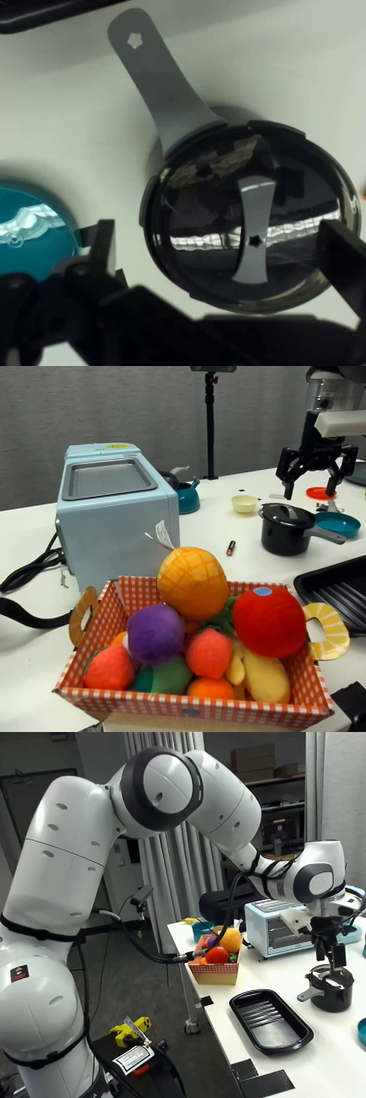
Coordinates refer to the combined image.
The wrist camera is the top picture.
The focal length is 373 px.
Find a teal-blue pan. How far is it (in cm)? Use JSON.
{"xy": [7, 254], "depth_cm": 31.2}
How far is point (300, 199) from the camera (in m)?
0.190
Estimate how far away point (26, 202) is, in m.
0.294
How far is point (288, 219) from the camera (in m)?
0.192
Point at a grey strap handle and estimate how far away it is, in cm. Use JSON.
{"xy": [256, 218], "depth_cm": 18.9}
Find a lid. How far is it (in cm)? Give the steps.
Location: (207, 263)
Edges: (203, 300), (299, 132)
Size in the image = √((299 − 203)² + (300 − 132)²) = 193 px
Actual size ≈ 10.3 cm
Depth = focal length × actual size ÷ size in the image = 373 × 10.3 ÷ 193 = 19.9 cm
